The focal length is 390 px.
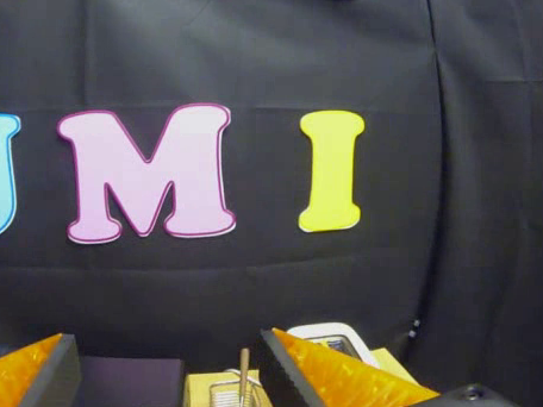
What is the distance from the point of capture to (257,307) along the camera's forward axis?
94.0cm

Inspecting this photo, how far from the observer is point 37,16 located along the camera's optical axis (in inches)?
26.78

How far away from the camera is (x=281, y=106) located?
0.879 meters

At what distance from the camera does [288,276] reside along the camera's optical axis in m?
0.949

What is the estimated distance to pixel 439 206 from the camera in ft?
3.471

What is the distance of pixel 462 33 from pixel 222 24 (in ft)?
2.177

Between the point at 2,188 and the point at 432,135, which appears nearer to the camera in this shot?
the point at 2,188

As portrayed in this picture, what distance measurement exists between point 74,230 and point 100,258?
0.097 meters

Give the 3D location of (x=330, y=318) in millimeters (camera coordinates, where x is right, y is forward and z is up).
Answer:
(171, 1005, -349)

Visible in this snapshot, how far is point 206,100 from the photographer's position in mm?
828

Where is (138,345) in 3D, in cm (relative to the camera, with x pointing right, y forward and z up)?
(-30.8, 87.3, -41.4)

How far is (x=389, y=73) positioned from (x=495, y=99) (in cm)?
30.4

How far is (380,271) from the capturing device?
40.50 inches

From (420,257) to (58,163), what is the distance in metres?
0.991

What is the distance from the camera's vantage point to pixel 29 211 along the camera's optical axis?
0.753 meters

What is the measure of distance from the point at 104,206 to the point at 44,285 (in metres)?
0.271

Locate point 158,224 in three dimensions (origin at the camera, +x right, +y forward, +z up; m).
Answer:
(-0.248, 0.842, -0.055)

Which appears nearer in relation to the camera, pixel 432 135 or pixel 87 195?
pixel 87 195

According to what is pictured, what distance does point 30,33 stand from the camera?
0.683 metres

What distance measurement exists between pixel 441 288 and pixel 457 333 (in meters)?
0.170

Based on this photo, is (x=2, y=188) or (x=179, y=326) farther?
(x=179, y=326)
